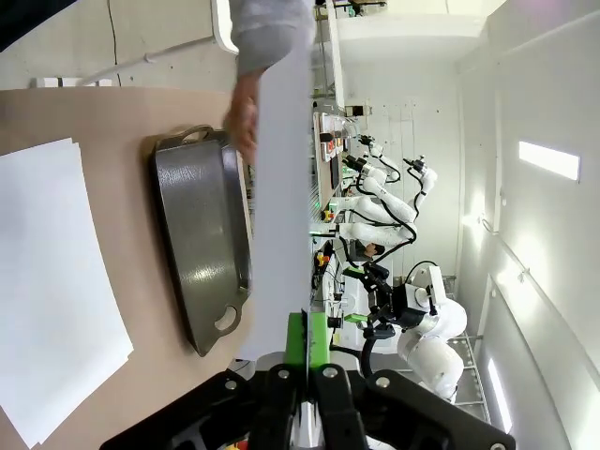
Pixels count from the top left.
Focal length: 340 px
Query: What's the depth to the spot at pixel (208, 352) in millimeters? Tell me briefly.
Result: About 647 millimeters.
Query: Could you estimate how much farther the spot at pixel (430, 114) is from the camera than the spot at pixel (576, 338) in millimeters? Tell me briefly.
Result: Something like 2812 millimeters.
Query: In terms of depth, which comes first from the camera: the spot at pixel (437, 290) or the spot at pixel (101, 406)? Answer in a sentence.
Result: The spot at pixel (101, 406) is the nearer one.
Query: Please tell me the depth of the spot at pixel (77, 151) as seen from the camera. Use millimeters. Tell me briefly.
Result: Depth: 340 millimeters.
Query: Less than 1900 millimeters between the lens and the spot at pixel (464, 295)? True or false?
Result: false
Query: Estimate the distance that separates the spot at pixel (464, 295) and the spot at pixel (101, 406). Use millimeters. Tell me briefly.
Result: Just about 5326 millimeters.
